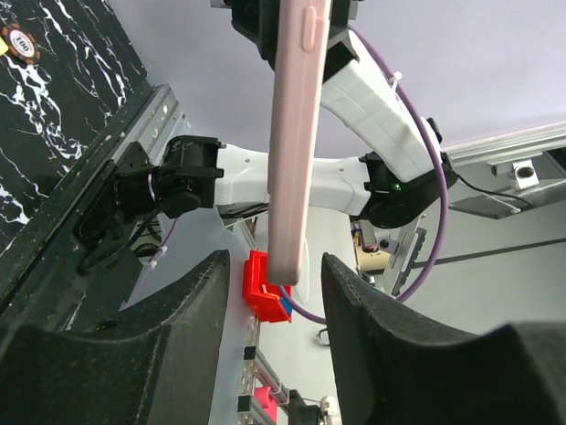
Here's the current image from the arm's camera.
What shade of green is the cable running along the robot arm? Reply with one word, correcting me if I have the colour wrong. Purple
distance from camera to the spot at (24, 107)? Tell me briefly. Depth: 360 millimeters.
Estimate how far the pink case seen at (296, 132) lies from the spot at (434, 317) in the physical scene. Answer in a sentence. I get 2740 millimeters.
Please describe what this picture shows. A long pinkish object is between two black gripper fingers, with a white and black robot arm behind it and a dark marbled surface to the left.
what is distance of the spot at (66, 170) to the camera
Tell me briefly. Close to 398 millimeters.
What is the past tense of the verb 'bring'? Brought
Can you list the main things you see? Gripper fingers, long pinkish object, robot arm, cable, dark marbled surface, red container
